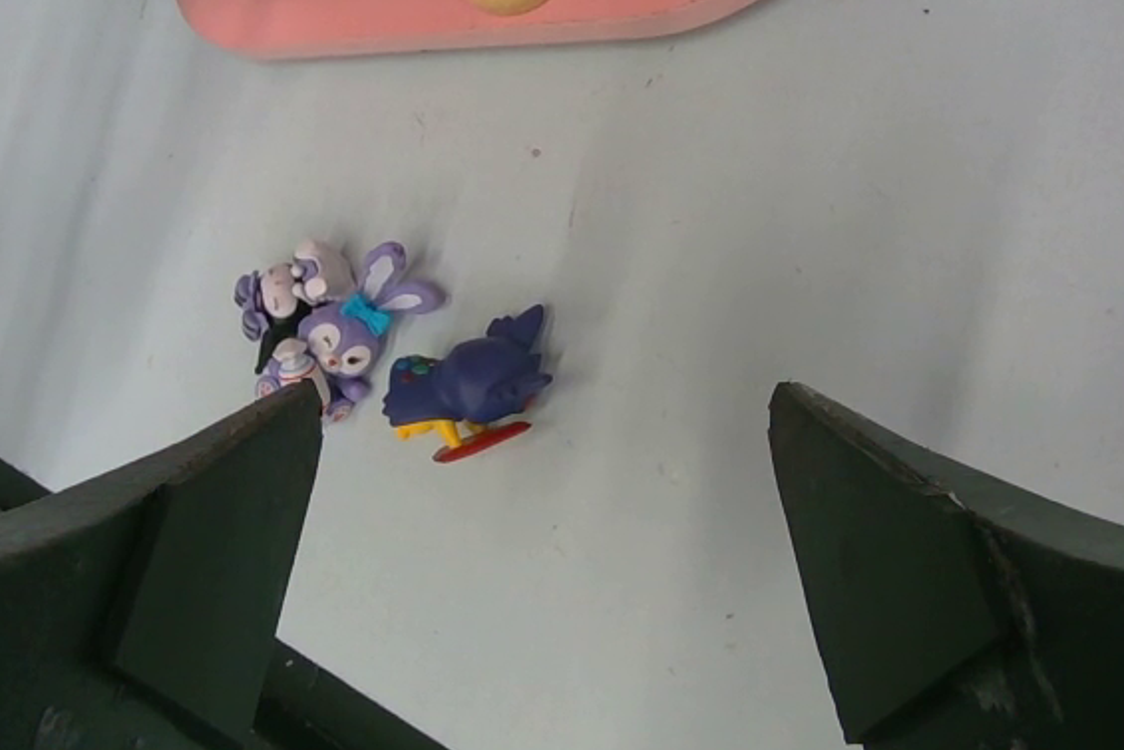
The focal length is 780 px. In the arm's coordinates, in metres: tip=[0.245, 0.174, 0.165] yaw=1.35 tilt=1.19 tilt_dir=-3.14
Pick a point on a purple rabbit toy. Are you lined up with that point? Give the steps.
Purple rabbit toy: pixel (345, 333)
Going straight down, the gripper lands at: (753, 444)
Offset right in the picture ~ -0.166 m
Offset up in the picture ~ 0.052 m
Picture right, in the arm's axes = (cos(yaw), sin(yaw)) = (cos(1.35), sin(1.35)) = (0.219, 0.976)
Picture up, in the arm's axes = (-sin(yaw), cos(yaw)) = (-0.976, 0.219)
Move = offset right * picture right + offset up * picture up = -0.166 * (0.219, 0.976) + 0.052 * (-0.976, 0.219) = (-0.087, -0.151) m
Goal = tip + move = (0.245, 0.174) + (-0.087, -0.151) = (0.158, 0.023) m
Distance to move = sqrt((-0.087)**2 + (-0.151)**2) = 0.174 m
Lined up (within 0.02 m)? 0.174 >= 0.02, so no
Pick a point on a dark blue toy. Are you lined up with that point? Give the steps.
Dark blue toy: pixel (486, 382)
Going straight down, the gripper lands at: (753, 444)
Offset right in the picture ~ -0.090 m
Offset up in the picture ~ 0.024 m
Picture right, in the arm's axes = (cos(yaw), sin(yaw)) = (cos(1.35), sin(1.35)) = (0.219, 0.976)
Picture up, in the arm's axes = (-sin(yaw), cos(yaw)) = (-0.976, 0.219)
Move = offset right * picture right + offset up * picture up = -0.090 * (0.219, 0.976) + 0.024 * (-0.976, 0.219) = (-0.043, -0.083) m
Goal = tip + move = (0.245, 0.174) + (-0.043, -0.083) = (0.202, 0.091) m
Distance to move = sqrt((-0.043)**2 + (-0.083)**2) = 0.093 m
Lined up (within 0.02 m)? 0.093 >= 0.02, so no
